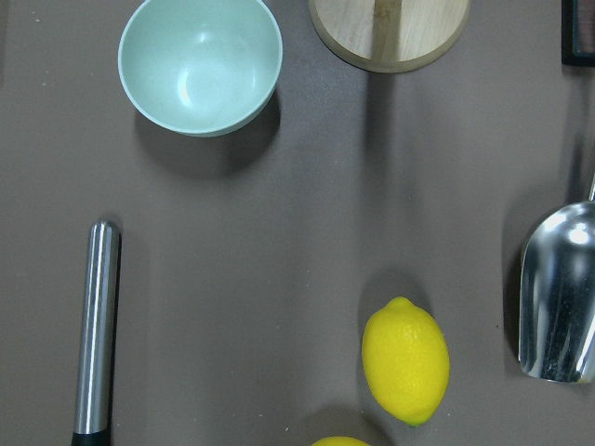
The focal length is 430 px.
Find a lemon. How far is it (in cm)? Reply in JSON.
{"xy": [403, 344], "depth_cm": 30.7}
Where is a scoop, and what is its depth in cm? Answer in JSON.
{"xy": [556, 324], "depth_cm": 35.4}
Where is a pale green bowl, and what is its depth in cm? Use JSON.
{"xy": [199, 60], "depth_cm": 40.1}
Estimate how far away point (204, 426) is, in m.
0.362
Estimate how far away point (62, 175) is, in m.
0.397
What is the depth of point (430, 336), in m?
0.311
